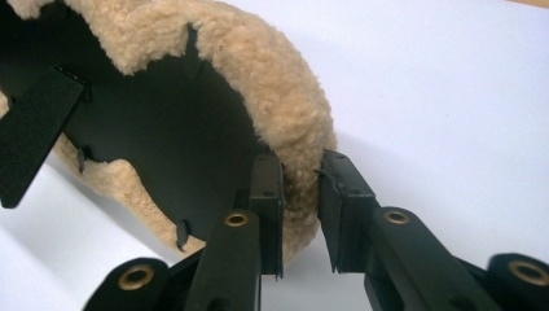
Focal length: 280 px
Q1. Tell me the distance from the viewpoint to the fleece near (259, 64). [centimetres] No need to be exact. Just the number.
A1. 9

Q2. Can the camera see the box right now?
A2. No

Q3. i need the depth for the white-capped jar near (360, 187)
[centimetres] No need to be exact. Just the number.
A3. Can't see any white-capped jar

